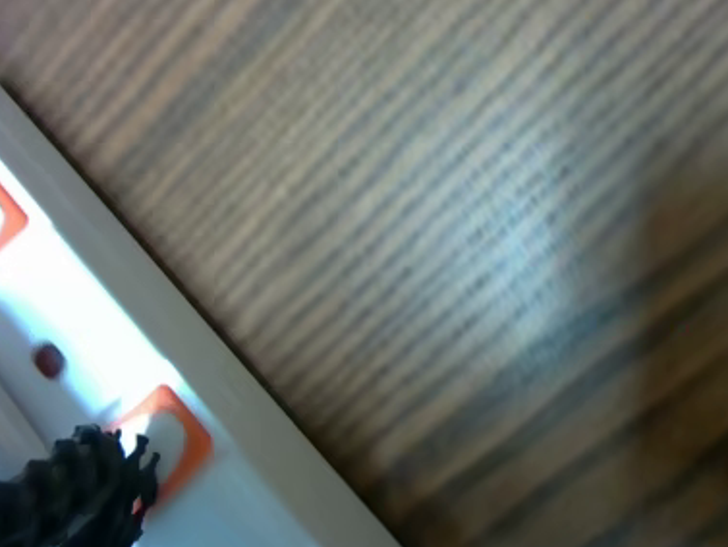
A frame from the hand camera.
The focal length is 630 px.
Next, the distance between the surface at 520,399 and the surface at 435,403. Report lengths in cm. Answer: approx 1.6 centimeters
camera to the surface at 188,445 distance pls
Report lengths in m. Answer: That's 0.113 meters.
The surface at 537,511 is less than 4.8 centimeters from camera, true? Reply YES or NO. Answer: NO
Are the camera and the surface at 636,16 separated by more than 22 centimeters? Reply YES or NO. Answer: NO
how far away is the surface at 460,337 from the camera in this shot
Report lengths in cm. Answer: 11.4 centimeters from the camera.
